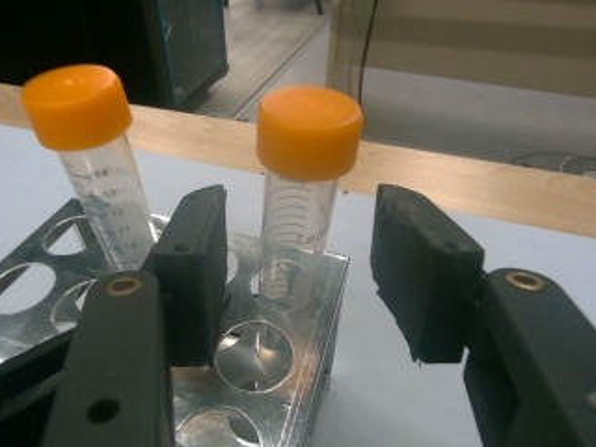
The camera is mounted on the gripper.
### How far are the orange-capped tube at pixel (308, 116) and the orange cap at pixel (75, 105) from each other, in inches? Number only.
2

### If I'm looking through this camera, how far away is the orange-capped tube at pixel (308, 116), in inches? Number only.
3

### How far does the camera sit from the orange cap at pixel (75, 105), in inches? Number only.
3

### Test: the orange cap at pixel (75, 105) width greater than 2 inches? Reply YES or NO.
NO.

